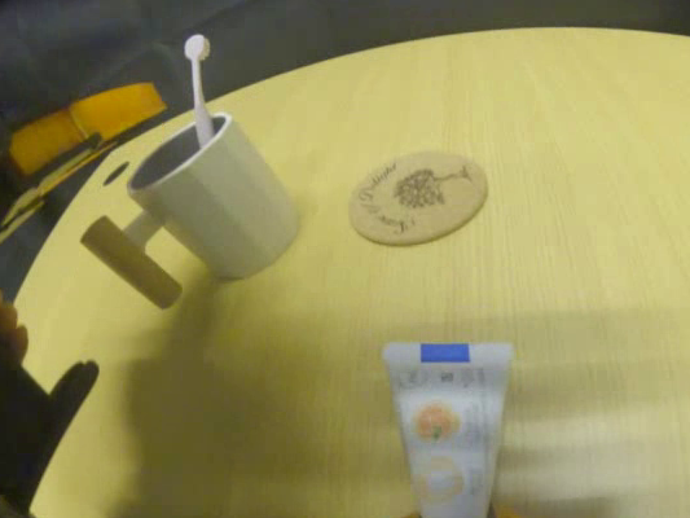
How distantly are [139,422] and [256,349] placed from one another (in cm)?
11.7

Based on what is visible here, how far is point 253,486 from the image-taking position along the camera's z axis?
0.616 feet

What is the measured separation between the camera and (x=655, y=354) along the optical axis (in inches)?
5.86

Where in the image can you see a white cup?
(219, 197)

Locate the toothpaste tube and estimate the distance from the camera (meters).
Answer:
(448, 443), 0.116 meters

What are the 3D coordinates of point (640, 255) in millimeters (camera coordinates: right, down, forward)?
(157, -10, 186)

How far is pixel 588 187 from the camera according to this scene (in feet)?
0.755

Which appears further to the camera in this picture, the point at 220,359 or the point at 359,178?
the point at 359,178

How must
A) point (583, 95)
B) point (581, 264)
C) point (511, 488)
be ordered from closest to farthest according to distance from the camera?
point (511, 488)
point (581, 264)
point (583, 95)

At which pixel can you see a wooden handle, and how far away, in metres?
(131, 262), 0.223 metres

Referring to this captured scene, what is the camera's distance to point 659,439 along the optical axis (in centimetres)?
12.3

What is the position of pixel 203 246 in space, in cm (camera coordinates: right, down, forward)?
(-9.6, -1.3, 27.2)

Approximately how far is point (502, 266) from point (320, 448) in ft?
0.481

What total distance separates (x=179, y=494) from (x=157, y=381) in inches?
3.65

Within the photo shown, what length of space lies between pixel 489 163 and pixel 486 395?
0.679ft

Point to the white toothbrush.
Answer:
(197,80)

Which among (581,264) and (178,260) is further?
(178,260)

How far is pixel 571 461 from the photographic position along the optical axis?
135mm

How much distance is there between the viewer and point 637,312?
0.545 feet

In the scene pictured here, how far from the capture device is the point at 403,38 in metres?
0.555

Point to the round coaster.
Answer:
(417, 198)

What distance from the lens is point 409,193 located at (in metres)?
0.273
